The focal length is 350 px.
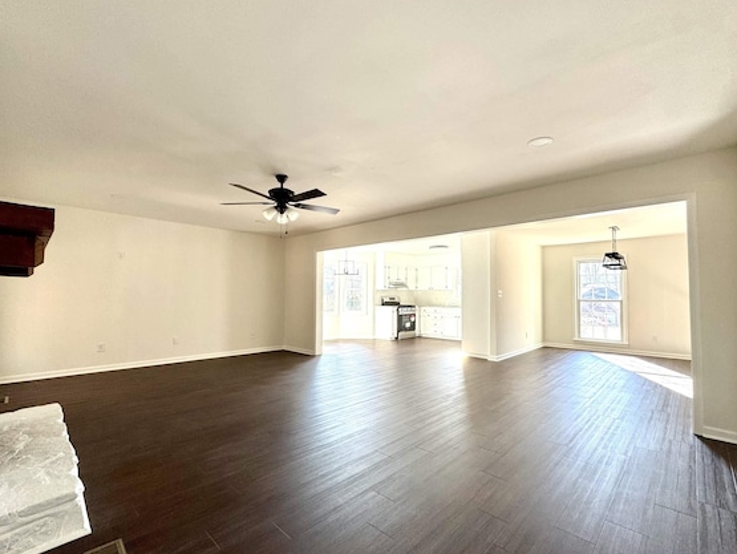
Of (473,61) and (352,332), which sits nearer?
(473,61)

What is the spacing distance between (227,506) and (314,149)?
109 inches

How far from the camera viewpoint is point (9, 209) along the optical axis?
5.79 feet

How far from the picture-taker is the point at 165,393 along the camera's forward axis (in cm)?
448

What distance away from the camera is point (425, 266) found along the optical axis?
10896 millimetres

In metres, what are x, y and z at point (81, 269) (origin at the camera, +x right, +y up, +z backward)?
(-4.44, 0.12, -5.59)

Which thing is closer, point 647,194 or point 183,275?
point 647,194

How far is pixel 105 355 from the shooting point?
580 centimetres

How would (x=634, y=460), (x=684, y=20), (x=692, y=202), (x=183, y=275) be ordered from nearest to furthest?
(x=684, y=20) < (x=634, y=460) < (x=692, y=202) < (x=183, y=275)

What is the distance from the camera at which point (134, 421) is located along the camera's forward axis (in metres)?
3.50

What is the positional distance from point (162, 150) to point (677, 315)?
9014 millimetres

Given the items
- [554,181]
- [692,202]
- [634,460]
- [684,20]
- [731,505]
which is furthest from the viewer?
[554,181]

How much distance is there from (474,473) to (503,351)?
15.8 feet

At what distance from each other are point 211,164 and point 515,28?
116 inches

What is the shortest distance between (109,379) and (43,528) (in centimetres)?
394

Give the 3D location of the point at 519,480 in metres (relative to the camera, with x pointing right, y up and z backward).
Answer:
(1.04, -1.39, -2.35)

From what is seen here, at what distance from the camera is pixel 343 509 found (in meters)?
2.05

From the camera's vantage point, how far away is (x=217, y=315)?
7.12 m

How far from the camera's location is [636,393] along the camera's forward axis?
437 centimetres

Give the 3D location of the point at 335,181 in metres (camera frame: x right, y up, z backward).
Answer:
(-0.38, 1.10, -4.10)

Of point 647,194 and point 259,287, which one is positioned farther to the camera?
point 259,287

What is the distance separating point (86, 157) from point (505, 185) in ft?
14.3

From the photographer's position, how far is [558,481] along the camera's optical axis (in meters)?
2.33
